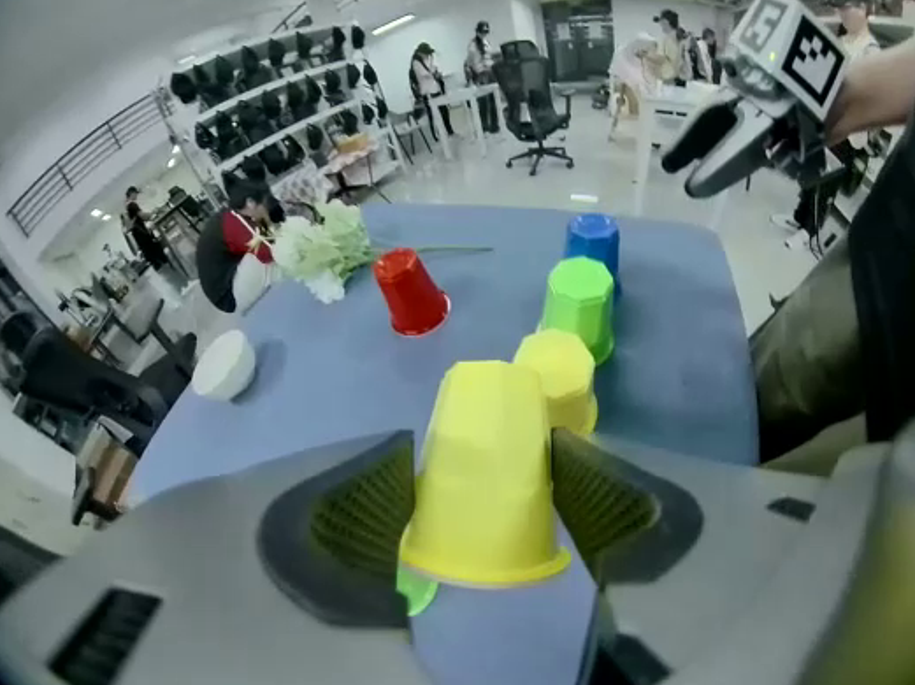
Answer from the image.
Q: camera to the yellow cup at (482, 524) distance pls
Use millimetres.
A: 83 mm
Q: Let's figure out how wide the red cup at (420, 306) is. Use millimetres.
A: 53 mm
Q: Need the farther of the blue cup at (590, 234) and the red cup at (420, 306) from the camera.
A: the red cup
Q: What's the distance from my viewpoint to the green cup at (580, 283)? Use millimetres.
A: 192 mm
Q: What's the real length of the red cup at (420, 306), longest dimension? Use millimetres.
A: 95 mm
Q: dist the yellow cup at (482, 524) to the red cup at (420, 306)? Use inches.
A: 8.6 in
